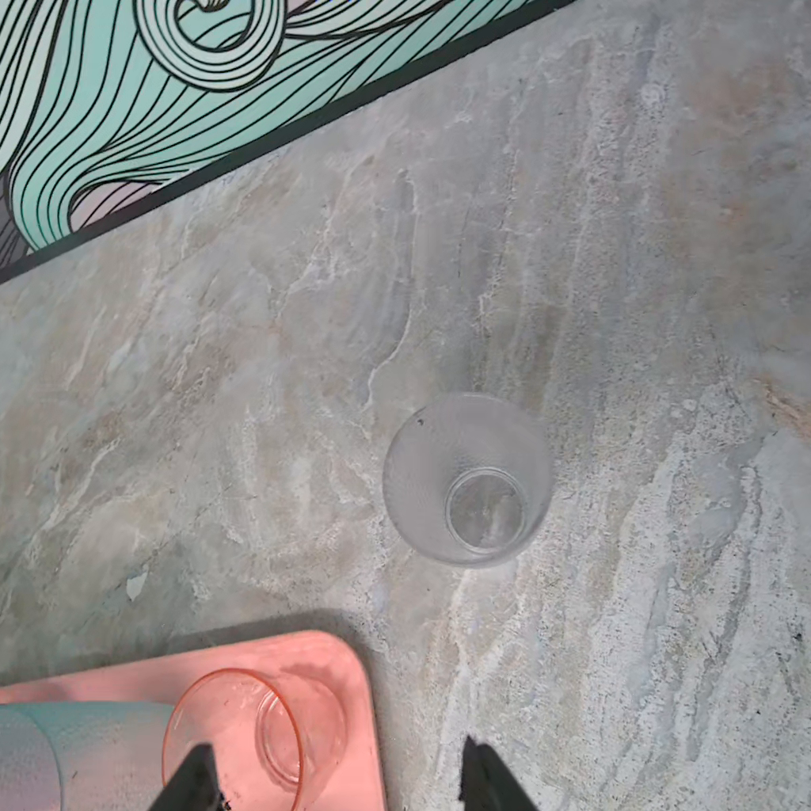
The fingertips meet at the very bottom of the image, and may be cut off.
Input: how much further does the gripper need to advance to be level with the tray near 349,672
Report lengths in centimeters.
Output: about 16.4 cm
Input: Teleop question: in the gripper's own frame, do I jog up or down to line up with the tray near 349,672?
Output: down
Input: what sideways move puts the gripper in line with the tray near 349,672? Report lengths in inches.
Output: right 0.4 in
